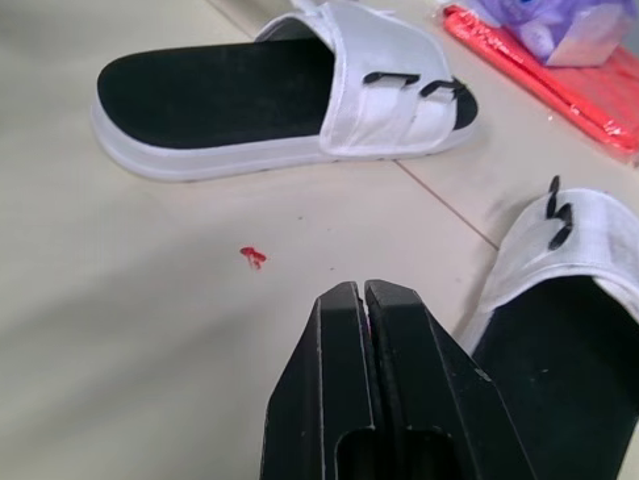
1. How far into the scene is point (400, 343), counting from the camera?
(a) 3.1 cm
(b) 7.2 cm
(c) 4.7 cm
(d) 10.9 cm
(b) 7.2 cm
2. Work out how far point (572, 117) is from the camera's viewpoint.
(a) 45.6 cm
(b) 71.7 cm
(a) 45.6 cm
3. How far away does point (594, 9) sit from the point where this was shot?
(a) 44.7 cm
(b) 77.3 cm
(a) 44.7 cm
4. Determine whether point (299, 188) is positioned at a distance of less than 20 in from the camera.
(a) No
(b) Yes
(b) Yes
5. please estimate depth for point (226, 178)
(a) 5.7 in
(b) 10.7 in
(b) 10.7 in
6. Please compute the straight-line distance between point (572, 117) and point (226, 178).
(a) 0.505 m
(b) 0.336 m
(b) 0.336 m
